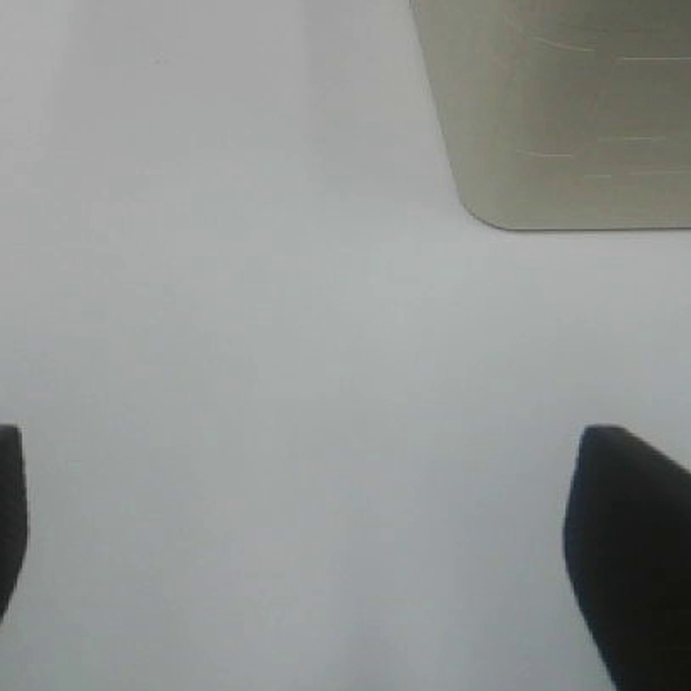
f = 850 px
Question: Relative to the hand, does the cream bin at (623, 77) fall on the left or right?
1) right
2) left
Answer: 1

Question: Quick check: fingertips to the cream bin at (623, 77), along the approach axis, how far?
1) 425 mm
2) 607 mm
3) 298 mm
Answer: 3

